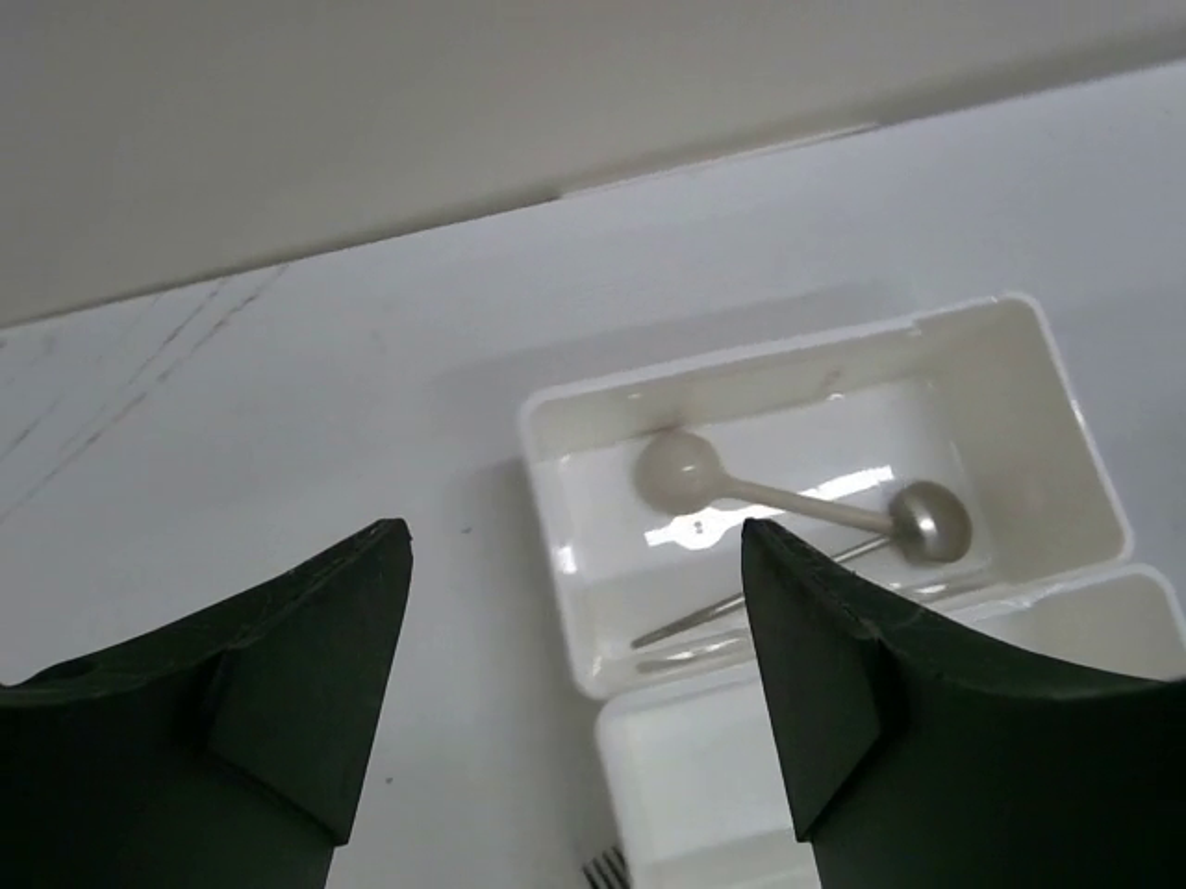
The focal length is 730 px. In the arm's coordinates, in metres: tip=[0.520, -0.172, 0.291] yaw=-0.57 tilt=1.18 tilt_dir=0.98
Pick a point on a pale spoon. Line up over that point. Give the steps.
Pale spoon: at (679, 469)
Going straight down, the gripper lands at: (562, 605)
Offset right in the image ≈ 0.064 m
Offset up in the image ≈ 0.079 m
Image right, in the arm's axes = (cos(yaw), sin(yaw)) = (cos(-0.57), sin(-0.57)) = (0.842, -0.540)
Image up, in the arm's axes = (-sin(yaw), cos(yaw)) = (0.540, 0.842)
Move = offset right × image right + offset up × image up = 0.064 × (0.842, -0.540) + 0.079 × (0.540, 0.842) = (0.097, 0.032) m
Target = tip + move = (0.520, -0.172) + (0.097, 0.032) = (0.617, -0.140) m
Length of the move = √(0.097² + 0.032²) = 0.102 m
Lined up before the move (within 0.02 m)? 0.102 ≥ 0.02, so no
